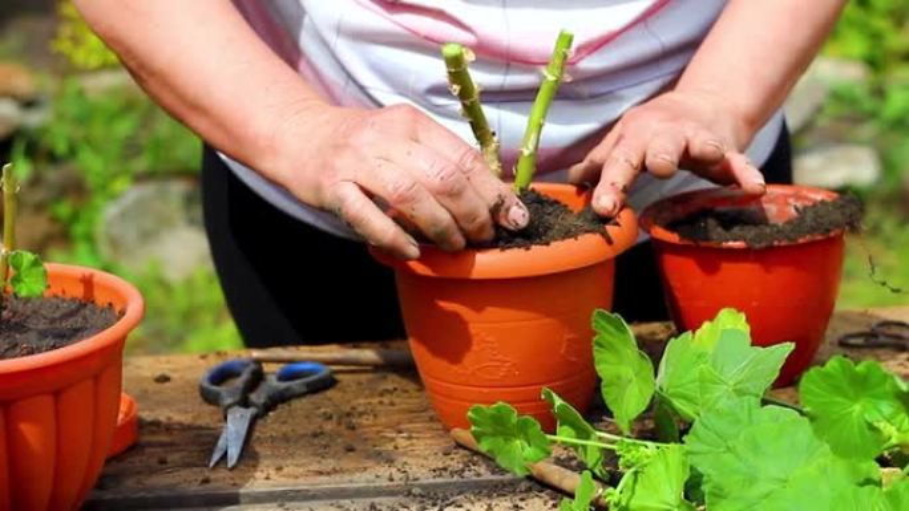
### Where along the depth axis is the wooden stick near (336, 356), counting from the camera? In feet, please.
Maybe 5.4 feet.

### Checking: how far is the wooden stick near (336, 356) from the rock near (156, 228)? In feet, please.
Roughly 5.3 feet in a straight line.

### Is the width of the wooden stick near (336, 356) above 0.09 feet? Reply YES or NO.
NO

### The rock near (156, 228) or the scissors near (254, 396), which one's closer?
The scissors is nearer.

